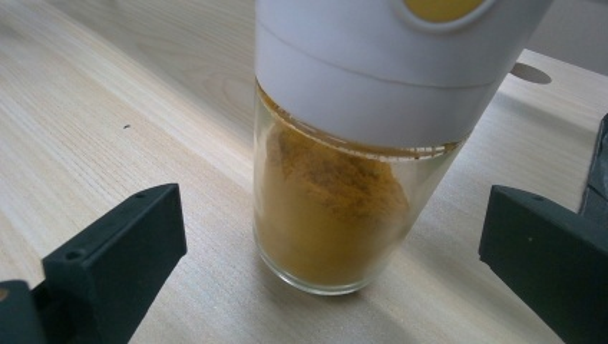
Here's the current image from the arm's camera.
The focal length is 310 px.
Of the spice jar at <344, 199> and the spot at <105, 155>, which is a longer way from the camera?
the spot at <105, 155>

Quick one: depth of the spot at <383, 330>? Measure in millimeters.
around 104 millimeters

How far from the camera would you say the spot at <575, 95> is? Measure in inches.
around 9.7 inches

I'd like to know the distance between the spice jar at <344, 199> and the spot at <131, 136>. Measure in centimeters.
around 12.3 centimeters

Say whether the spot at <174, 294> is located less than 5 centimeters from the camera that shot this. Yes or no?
no

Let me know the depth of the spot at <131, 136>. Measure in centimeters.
around 15.1 centimeters

